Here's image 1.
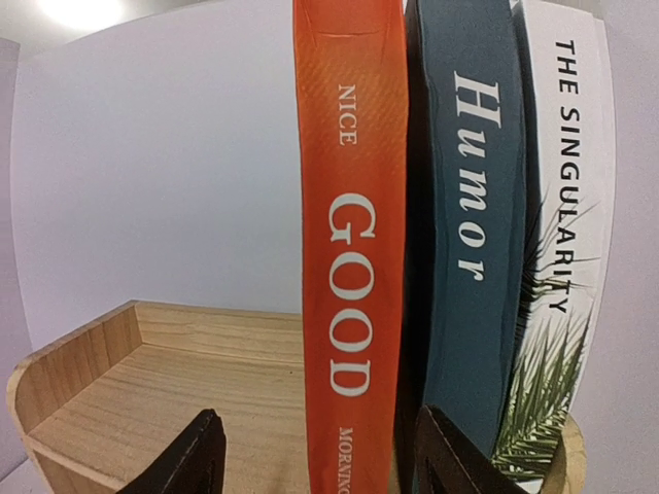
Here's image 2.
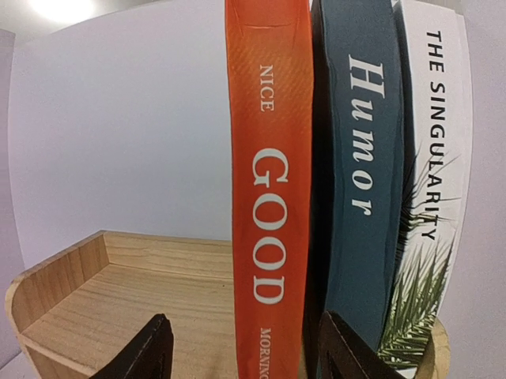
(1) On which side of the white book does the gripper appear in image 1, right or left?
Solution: Left
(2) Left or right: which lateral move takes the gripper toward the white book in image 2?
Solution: Right
